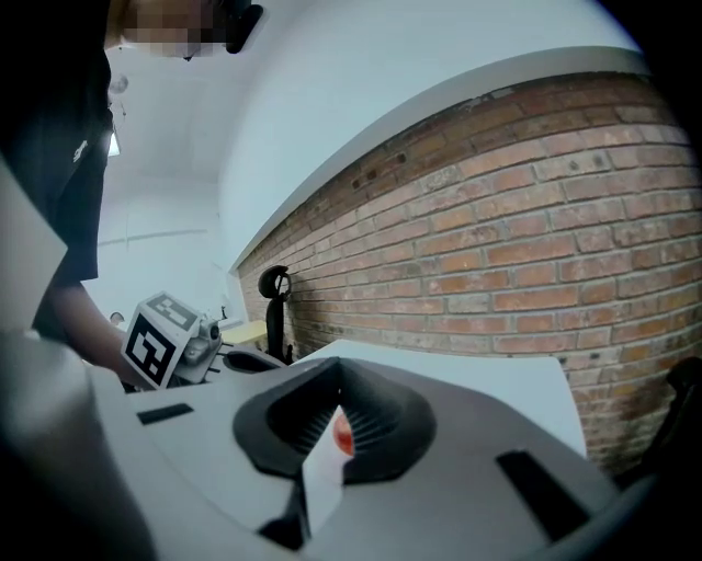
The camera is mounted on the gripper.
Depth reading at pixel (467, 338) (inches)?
About 15.3 inches.
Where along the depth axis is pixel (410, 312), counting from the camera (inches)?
Maybe 19.6 inches.
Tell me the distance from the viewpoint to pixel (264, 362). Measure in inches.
Approximately 8.0 inches.
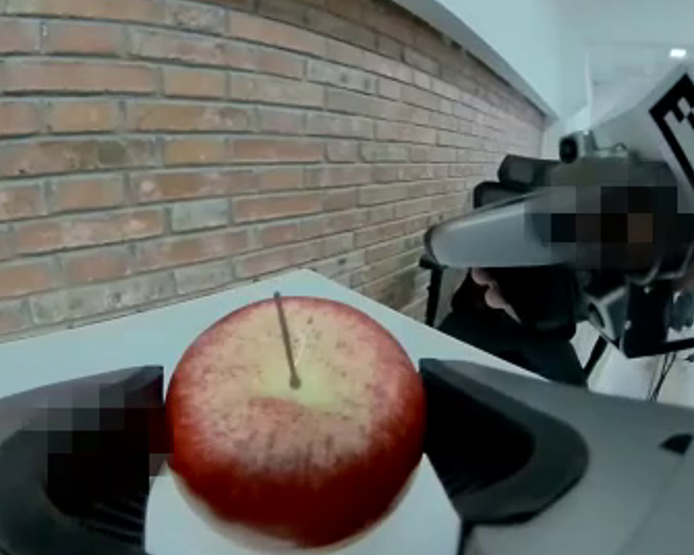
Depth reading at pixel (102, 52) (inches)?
About 11.0 inches.
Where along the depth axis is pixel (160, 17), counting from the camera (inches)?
Maybe 12.4 inches.
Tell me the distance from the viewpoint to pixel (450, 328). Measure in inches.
Approximately 45.8 inches.
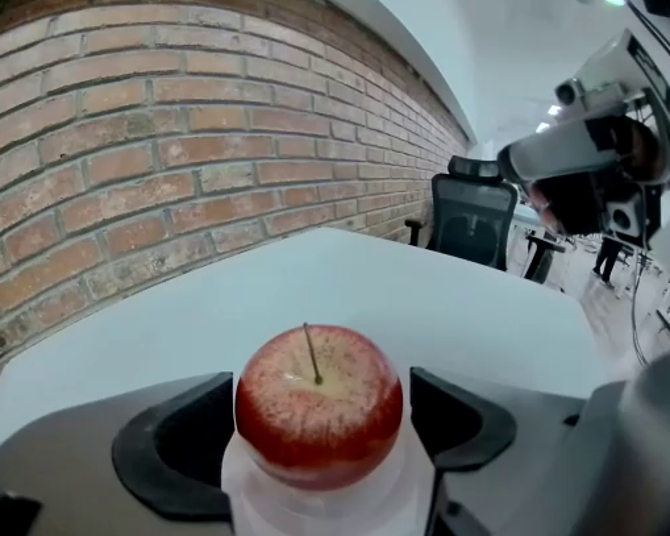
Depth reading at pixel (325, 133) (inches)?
About 18.7 inches.
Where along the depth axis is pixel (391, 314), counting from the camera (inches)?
Maybe 8.6 inches.
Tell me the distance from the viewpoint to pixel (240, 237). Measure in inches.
Approximately 15.1 inches.
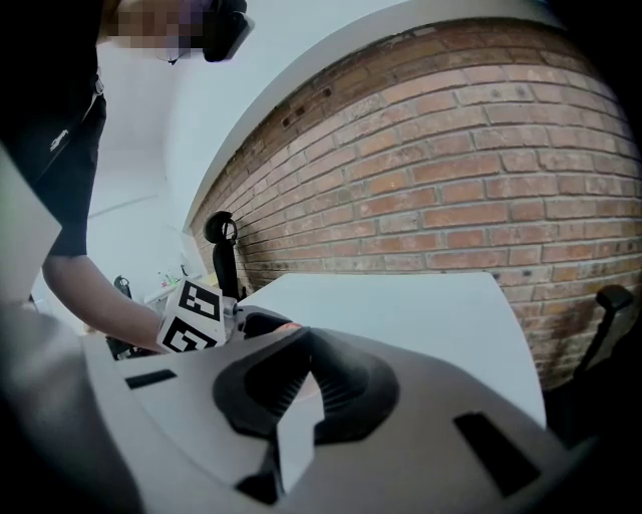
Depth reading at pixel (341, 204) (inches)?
About 18.2 inches.
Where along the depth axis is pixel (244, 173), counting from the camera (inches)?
Maybe 26.6 inches.
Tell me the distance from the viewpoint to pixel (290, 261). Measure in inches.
Approximately 27.5 inches.
